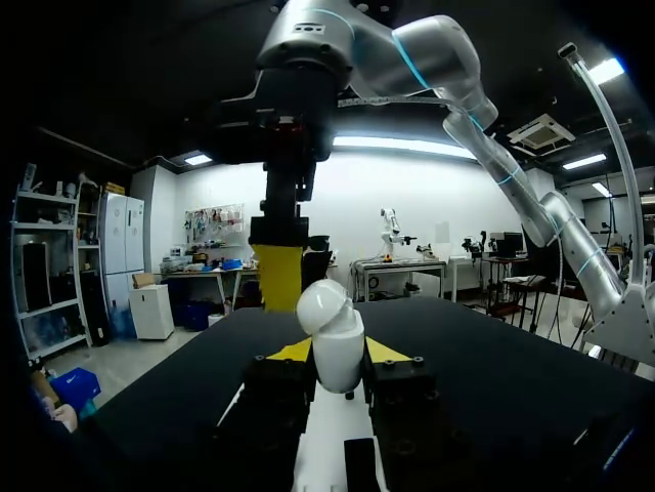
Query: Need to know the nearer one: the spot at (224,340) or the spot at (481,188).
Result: The spot at (224,340).
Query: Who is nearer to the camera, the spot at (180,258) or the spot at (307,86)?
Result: The spot at (307,86).
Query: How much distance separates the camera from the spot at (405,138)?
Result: About 2.60 m.
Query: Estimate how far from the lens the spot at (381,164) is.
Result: About 3.18 m.
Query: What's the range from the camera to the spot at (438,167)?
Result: About 3.24 m.
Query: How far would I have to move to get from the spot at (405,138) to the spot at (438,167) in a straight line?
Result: About 1.01 m.
